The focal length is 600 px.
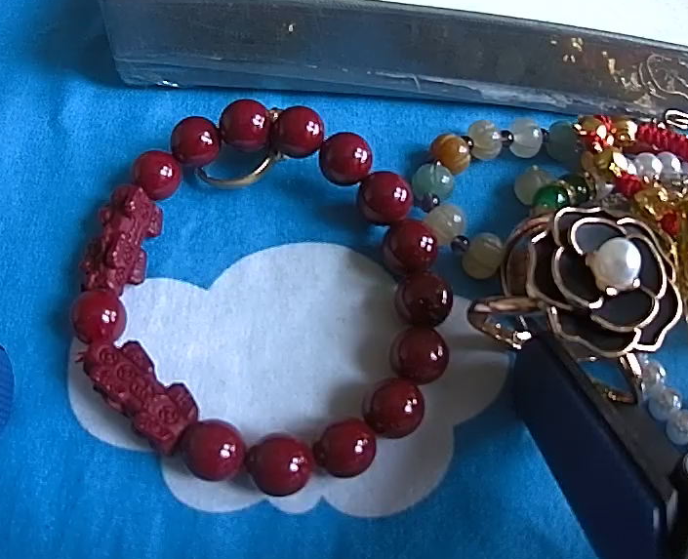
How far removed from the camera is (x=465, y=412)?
11.7cm

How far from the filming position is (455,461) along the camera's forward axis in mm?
113

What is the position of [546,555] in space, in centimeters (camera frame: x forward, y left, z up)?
(10.5, -4.0, -5.5)

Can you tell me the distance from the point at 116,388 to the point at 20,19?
0.418ft

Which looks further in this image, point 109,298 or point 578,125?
point 578,125

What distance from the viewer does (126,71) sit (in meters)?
0.138

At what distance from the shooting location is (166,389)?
0.108 m

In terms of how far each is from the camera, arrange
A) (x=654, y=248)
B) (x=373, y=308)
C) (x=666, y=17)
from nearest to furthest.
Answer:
(x=654, y=248)
(x=373, y=308)
(x=666, y=17)

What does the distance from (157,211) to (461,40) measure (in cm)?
7.9

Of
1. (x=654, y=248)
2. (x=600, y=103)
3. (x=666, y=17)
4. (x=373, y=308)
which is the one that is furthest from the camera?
(x=666, y=17)

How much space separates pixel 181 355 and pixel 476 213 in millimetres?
73

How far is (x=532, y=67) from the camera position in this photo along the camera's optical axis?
13.6 cm

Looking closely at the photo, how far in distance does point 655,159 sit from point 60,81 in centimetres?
15.8

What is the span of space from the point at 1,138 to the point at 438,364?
120 mm

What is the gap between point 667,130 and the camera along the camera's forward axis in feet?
0.490

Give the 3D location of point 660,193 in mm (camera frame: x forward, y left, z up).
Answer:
(121, -71, 16)

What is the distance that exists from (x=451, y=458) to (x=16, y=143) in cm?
12.6

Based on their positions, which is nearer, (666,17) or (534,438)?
(534,438)

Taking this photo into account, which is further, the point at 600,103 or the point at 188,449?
the point at 600,103

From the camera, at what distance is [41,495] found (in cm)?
10.0

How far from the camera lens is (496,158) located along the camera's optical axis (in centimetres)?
14.4

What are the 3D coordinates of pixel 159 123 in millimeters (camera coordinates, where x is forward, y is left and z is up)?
(141, 46, 38)

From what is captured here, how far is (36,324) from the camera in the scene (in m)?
0.115
